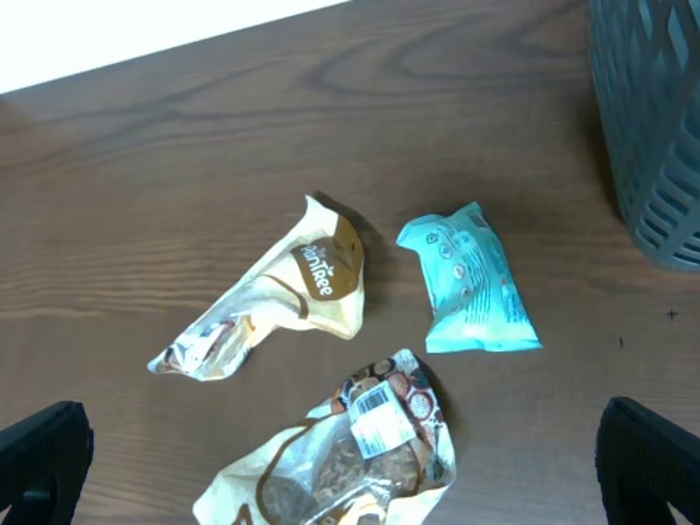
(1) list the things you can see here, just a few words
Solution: three crumpled packets, a slotted plastic basket, gripper fingers
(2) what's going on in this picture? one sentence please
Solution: a few crumpled snack-style packets are lying on a dark wooden surface between two black gripper fingers, with part of a slotted plastic container at the top right.
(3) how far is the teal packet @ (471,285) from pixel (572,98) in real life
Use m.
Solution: 0.197
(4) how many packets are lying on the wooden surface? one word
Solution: three
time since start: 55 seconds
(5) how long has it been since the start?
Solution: 55 seconds
